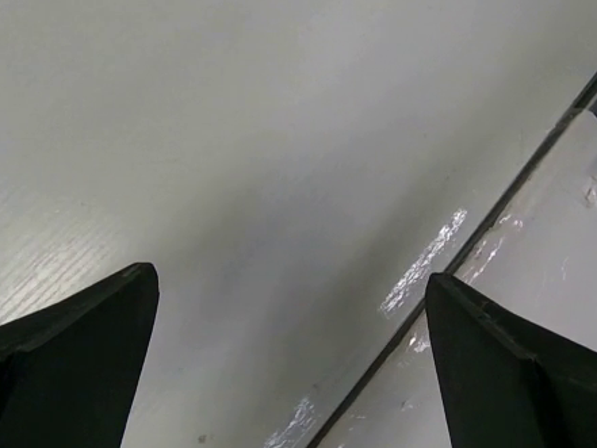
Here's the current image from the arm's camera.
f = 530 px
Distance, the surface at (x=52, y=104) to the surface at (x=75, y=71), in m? 0.020 m
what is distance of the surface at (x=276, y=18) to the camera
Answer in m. 0.288 m
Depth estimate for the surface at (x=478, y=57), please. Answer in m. 0.321 m
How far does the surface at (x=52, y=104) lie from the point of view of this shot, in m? 0.254 m
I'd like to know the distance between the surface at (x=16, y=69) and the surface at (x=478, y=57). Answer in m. 0.254 m
